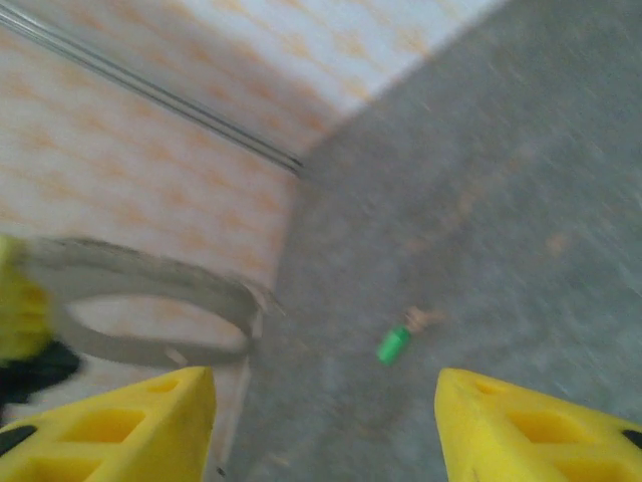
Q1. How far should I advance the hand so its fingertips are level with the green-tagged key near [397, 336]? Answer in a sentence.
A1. The along-axis distance from the fingertips to the green-tagged key near [397, 336] works out to 25.8 cm.

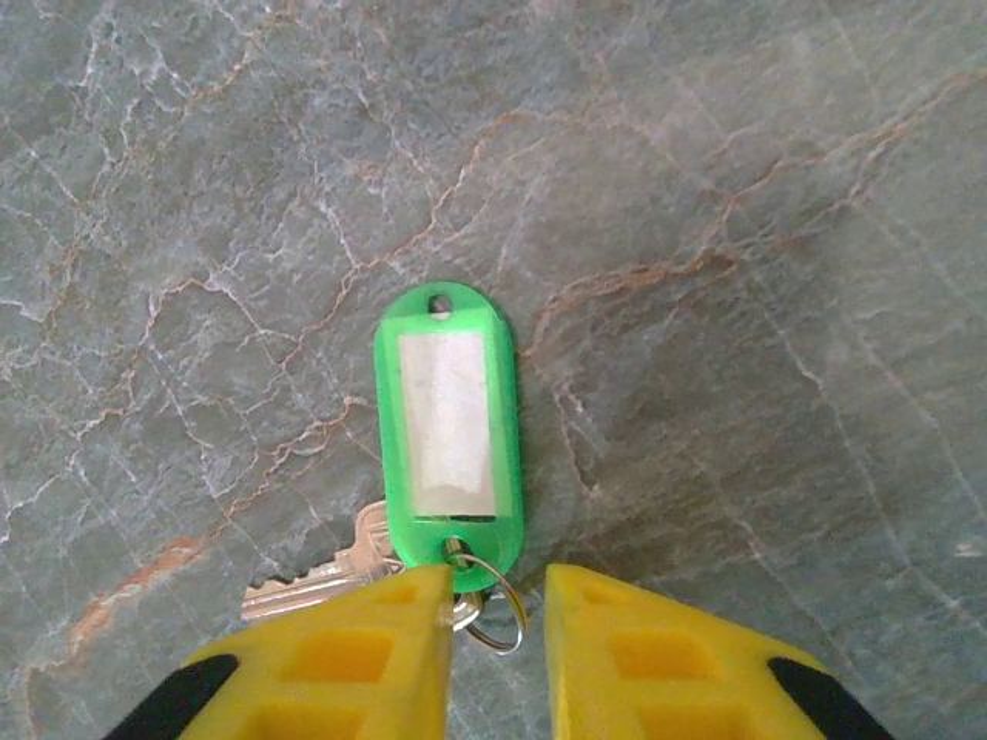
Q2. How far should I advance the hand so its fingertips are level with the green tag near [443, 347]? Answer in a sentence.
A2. The along-axis distance from the fingertips to the green tag near [443, 347] works out to 1.5 cm.

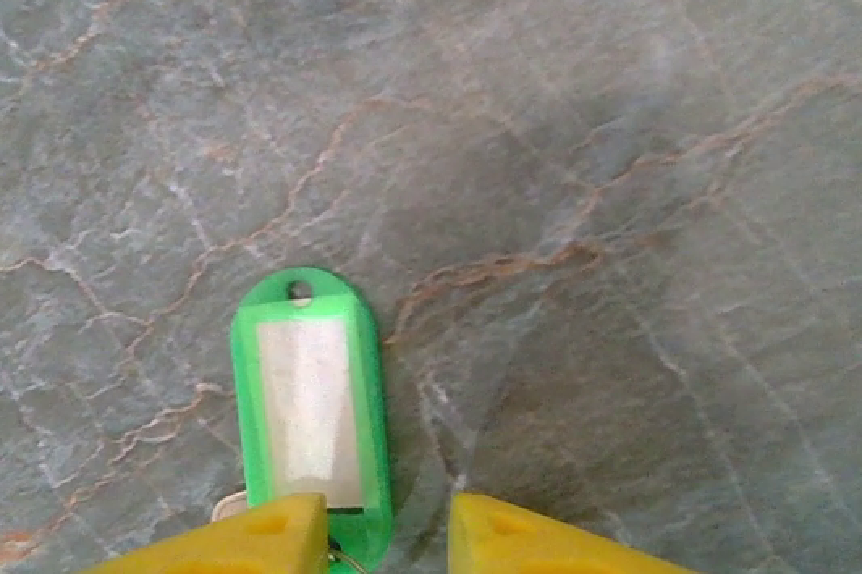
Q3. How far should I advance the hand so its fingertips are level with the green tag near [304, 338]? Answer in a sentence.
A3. The along-axis distance from the fingertips to the green tag near [304, 338] works out to 1.1 cm.

